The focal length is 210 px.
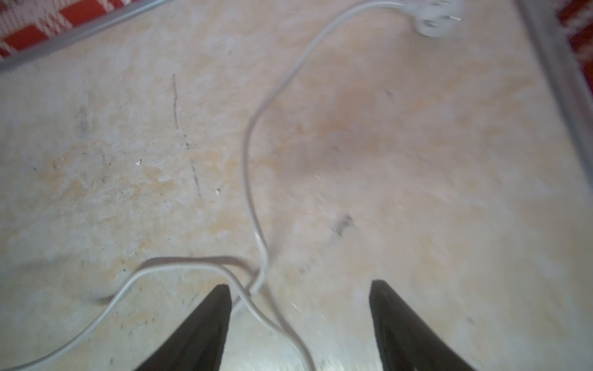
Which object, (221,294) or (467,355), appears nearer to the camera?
(221,294)

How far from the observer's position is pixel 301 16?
0.234 m

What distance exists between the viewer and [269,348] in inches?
7.79

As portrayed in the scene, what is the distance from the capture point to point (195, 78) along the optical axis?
9.81 inches

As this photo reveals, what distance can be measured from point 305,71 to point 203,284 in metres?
0.237

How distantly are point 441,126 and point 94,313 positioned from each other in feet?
1.352

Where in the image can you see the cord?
(246, 161)

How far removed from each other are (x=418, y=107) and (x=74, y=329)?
0.435m

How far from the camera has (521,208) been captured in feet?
0.576

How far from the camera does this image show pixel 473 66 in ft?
0.641

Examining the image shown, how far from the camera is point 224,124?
235mm

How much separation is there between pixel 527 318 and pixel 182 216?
327 millimetres

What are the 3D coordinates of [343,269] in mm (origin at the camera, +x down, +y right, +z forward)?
(76, 42, 195)

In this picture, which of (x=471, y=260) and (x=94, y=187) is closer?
(x=471, y=260)

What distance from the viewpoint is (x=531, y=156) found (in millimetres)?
179

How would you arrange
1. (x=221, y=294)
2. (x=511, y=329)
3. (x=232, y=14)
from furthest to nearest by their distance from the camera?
1. (x=232, y=14)
2. (x=511, y=329)
3. (x=221, y=294)

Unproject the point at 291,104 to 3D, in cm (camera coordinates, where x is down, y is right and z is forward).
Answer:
(-7.9, -0.8, 22.3)

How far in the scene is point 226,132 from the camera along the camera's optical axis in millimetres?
233
